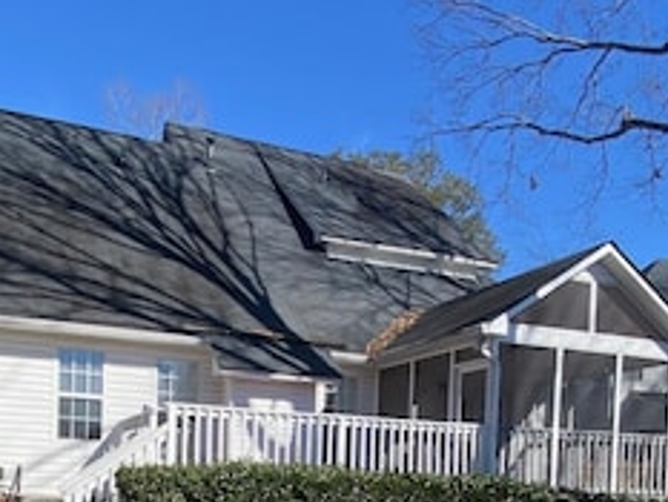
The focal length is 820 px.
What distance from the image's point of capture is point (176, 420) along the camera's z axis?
9.87 metres

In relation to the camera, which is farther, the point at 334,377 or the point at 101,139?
the point at 101,139

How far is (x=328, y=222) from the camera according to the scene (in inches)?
679

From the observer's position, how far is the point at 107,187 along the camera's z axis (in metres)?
16.2

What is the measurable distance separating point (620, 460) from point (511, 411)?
3.37 meters

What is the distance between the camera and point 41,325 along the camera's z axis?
11.8 m

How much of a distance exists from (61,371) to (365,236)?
7067 mm

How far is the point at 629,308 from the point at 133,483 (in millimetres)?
8245

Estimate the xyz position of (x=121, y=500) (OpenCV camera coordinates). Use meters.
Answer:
(-2.32, 2.74, 8.83)

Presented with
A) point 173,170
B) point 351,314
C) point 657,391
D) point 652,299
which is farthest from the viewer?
point 657,391

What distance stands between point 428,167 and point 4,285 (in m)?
25.2

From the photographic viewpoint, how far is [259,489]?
904 cm

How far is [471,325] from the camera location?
1174cm

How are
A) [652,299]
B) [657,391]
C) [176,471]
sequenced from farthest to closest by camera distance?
[657,391] > [652,299] > [176,471]

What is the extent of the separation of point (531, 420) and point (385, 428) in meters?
5.35

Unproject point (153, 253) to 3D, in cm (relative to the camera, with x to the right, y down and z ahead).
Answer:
(-320, 8, 1459)

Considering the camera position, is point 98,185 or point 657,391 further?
point 657,391

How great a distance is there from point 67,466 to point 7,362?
175cm

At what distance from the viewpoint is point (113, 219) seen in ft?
50.0

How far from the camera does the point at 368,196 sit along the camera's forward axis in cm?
1942

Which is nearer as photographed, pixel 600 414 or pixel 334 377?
pixel 334 377

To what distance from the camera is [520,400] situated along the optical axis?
15448 mm

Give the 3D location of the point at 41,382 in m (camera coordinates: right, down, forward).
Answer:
(-4.34, 1.98, 12.11)
